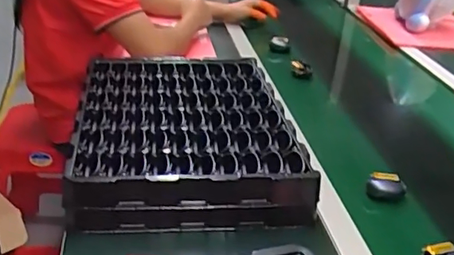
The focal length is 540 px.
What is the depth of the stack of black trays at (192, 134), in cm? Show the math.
Edges: (64, 173), (320, 173)
Physical size: about 39.6 cm
Size in the image = 320 - 64 = 256 px
Distance = focal length * physical size / size in the image = 540 * 39.6 / 256 = 83.5 cm
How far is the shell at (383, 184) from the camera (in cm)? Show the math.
Edges: (365, 187), (406, 187)
Physical size: about 6.0 cm
Size in the image = 406 - 365 = 41 px
Distance = focal length * physical size / size in the image = 540 * 6.0 / 41 = 79.0 cm
